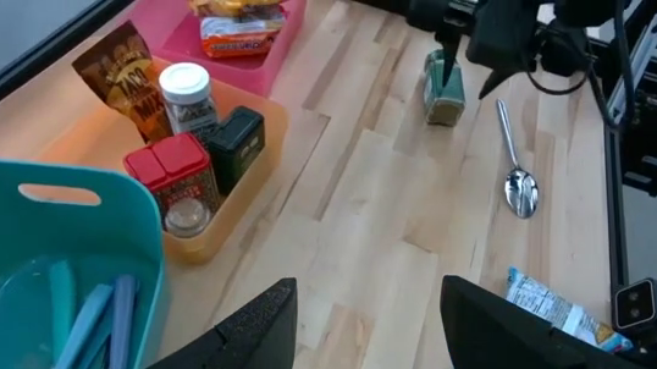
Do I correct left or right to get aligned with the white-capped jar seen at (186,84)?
left
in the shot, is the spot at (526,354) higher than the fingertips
nope
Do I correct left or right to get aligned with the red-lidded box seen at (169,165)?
left
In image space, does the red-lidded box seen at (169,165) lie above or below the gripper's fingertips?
above
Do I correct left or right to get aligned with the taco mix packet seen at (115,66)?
left
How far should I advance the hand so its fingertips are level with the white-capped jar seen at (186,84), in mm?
287 mm
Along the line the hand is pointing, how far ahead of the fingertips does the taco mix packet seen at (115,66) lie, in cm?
31.8 cm
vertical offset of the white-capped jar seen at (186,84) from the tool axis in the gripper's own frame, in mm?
up 52 mm
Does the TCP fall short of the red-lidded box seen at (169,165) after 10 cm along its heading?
yep
